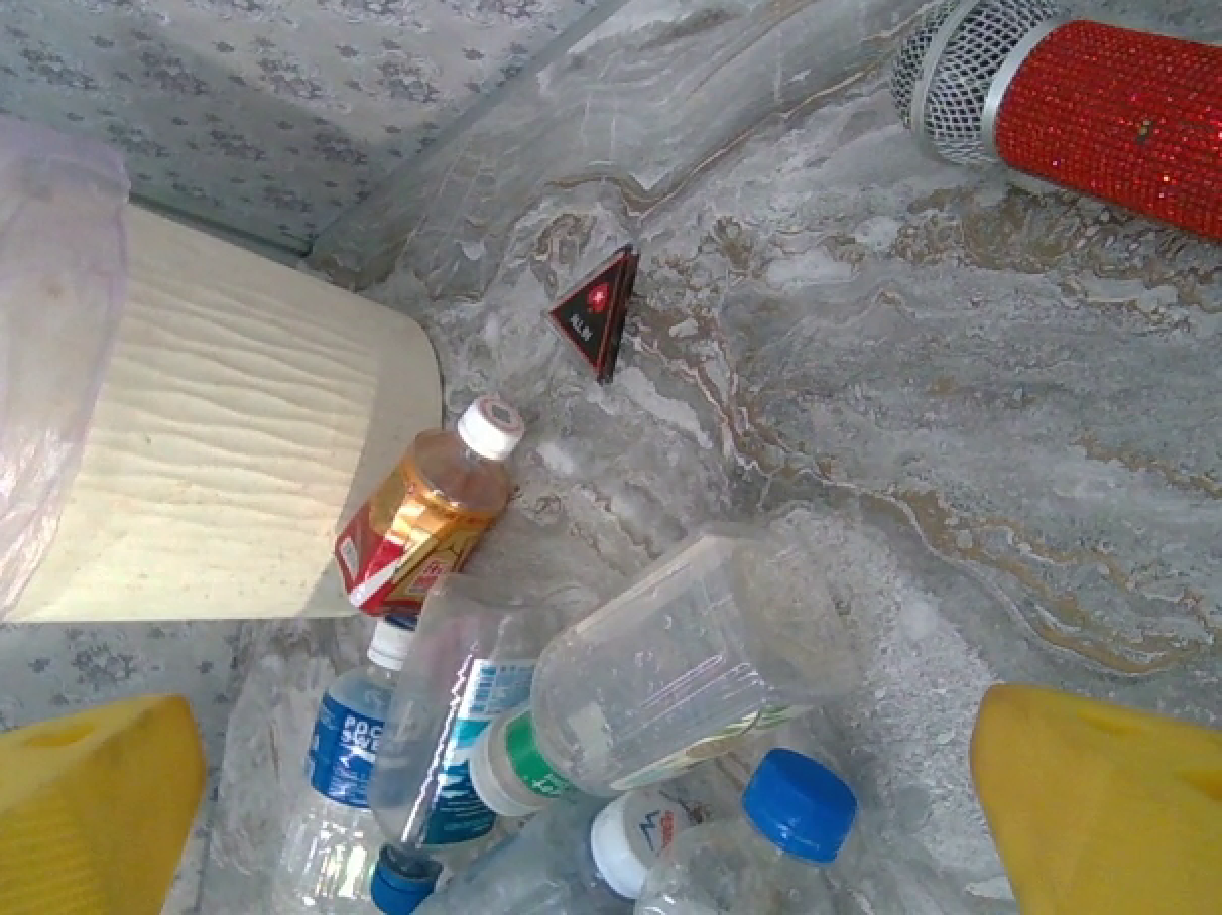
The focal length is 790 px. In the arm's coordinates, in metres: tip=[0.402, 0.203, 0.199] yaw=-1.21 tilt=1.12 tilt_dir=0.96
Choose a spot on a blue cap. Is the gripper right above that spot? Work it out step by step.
Blue cap: pixel (799, 803)
Where the gripper would land: (1120, 735)
Offset right in the image: about -0.074 m
Offset up in the image: about -0.015 m
Image right, in the arm's axes = (cos(yaw), sin(yaw)) = (cos(-1.21), sin(-1.21)) = (0.353, -0.936)
Image up, in the arm's axes = (-sin(yaw), cos(yaw)) = (0.936, 0.353)
Move = offset right * image right + offset up * image up = -0.074 * (0.353, -0.936) + (-0.015) * (0.936, 0.353) = (-0.040, 0.064) m
Target = tip + move = (0.402, 0.203) + (-0.040, 0.064) = (0.362, 0.267) m
Distance to move = sqrt((-0.040)^2 + 0.064^2) = 0.075 m
Lined up (within 0.02 m)? 0.075 >= 0.02, so no
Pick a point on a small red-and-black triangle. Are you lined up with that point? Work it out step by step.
Small red-and-black triangle: pixel (587, 315)
Where the gripper would land: (1120, 735)
Offset right in the image: about -0.179 m
Offset up in the image: about 0.202 m
Image right, in the arm's axes = (cos(yaw), sin(yaw)) = (cos(-1.21), sin(-1.21)) = (0.353, -0.936)
Image up, in the arm's axes = (-sin(yaw), cos(yaw)) = (0.936, 0.353)
Move = offset right * image right + offset up * image up = -0.179 * (0.353, -0.936) + 0.202 * (0.936, 0.353) = (0.126, 0.239) m
Target = tip + move = (0.402, 0.203) + (0.126, 0.239) = (0.528, 0.442) m
Distance to move = sqrt(0.126^2 + 0.239^2) = 0.270 m
Lined up (within 0.02 m)? 0.270 >= 0.02, so no
